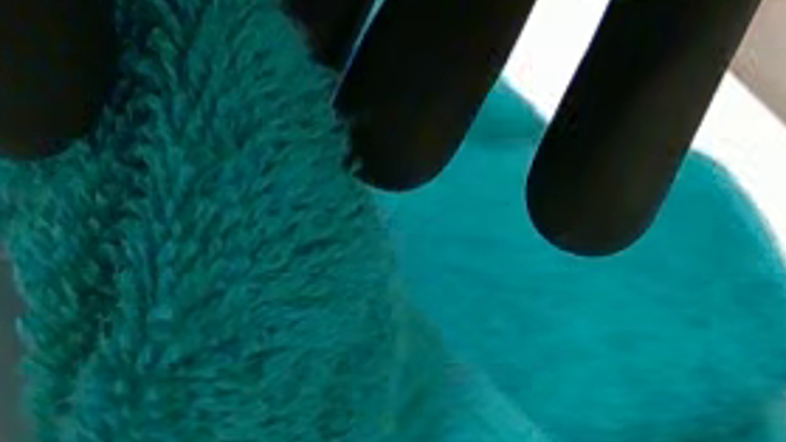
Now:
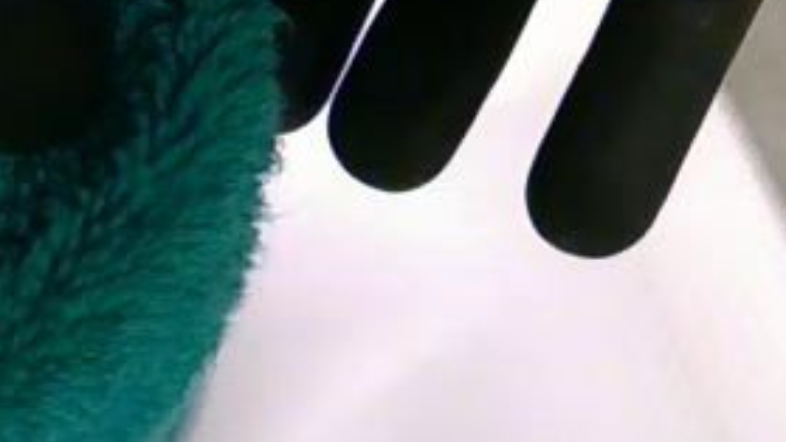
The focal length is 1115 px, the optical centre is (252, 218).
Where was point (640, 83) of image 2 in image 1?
moved
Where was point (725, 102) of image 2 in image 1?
out of view
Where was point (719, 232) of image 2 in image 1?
out of view
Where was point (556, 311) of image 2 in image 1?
out of view
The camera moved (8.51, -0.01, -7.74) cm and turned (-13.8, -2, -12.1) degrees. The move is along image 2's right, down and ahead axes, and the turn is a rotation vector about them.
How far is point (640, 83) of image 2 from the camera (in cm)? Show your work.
Same point in image 1: it moved, so can't triangulate
Estimated depth ≈ 13.3 cm
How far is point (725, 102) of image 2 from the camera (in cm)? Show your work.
Same point in image 1: out of view, so can't triangulate
Estimated depth ≈ 64.7 cm
